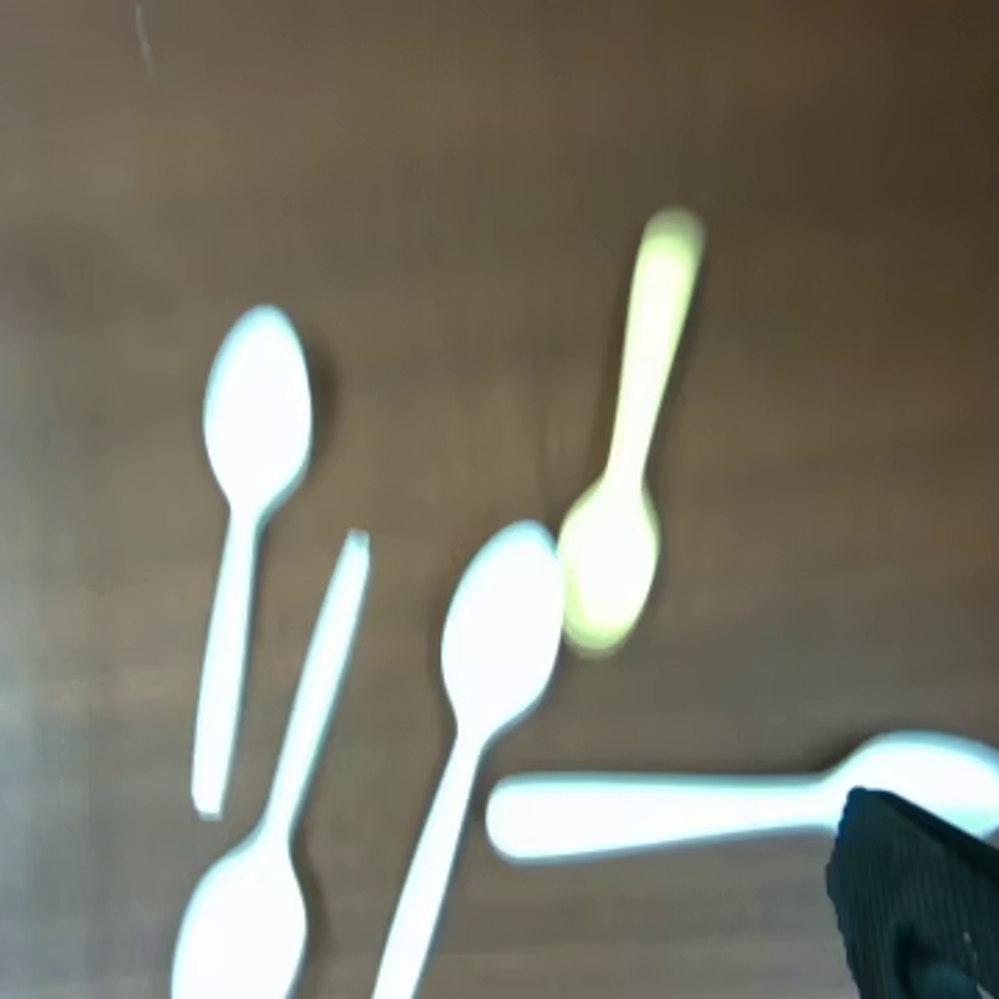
**Question:** Reading the image line by line, starting at the top like a page of text, which of the yellow spoon @ <609, 545> or the white spoon @ <564, 817> comes earlier?
**Answer:** the yellow spoon

**Question:** If the photo were flipped upside down, which of the yellow spoon @ <609, 545> or the white spoon @ <564, 817> would end up nearer the top edge?
**Answer:** the white spoon

